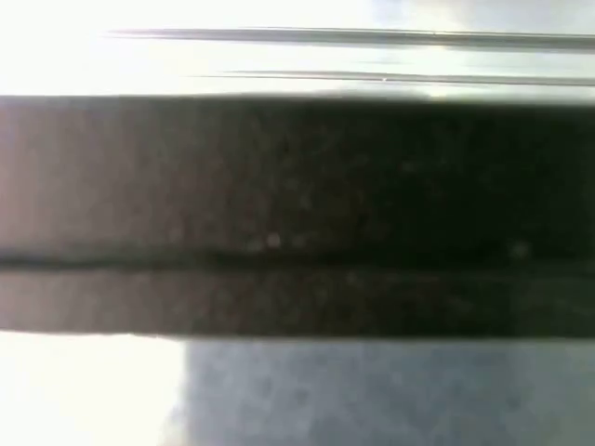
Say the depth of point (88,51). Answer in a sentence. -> It's about 18.7 centimeters away.
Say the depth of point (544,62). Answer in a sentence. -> It's about 18.7 centimeters away.
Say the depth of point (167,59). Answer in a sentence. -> It's about 18.8 centimeters away.
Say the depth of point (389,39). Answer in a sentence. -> It's about 18.8 centimeters away.
